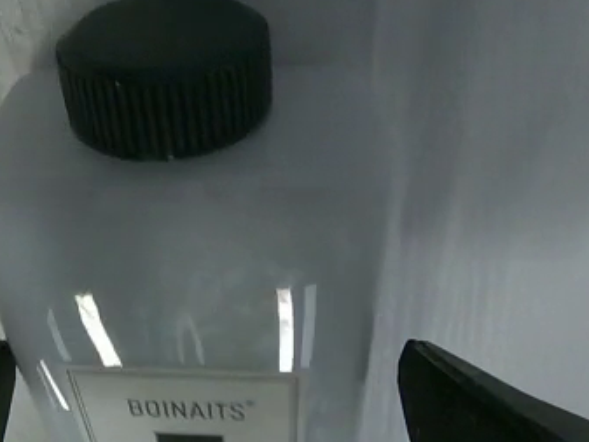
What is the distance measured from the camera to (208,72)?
0.10 metres

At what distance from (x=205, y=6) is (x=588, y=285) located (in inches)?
4.92

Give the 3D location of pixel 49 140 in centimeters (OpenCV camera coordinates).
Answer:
(-4.2, -1.4, 11.4)

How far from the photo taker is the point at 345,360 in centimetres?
13.3

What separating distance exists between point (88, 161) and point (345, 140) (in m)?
0.04

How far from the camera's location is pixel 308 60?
142 mm

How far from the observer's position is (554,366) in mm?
206

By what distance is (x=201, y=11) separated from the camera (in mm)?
114

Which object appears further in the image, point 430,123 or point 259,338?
point 430,123

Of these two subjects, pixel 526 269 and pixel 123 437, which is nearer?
pixel 123 437

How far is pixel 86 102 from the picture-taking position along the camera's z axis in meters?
0.10

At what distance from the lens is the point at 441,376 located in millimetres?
125

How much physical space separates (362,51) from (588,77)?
46 mm

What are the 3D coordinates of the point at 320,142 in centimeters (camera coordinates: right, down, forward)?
(0.4, -1.3, 11.3)

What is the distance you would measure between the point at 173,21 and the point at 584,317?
0.458ft

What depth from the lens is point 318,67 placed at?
0.14m

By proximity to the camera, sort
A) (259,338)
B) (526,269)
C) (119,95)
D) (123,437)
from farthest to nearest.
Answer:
(526,269) → (123,437) → (259,338) → (119,95)

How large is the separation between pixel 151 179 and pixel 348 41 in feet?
0.18

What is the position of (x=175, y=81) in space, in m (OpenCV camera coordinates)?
(-0.018, -0.020, 0.101)

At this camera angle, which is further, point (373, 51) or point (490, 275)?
point (490, 275)

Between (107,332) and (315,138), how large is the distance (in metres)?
0.05

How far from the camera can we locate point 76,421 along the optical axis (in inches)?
5.69

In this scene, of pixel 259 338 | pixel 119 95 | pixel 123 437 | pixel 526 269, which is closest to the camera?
pixel 119 95
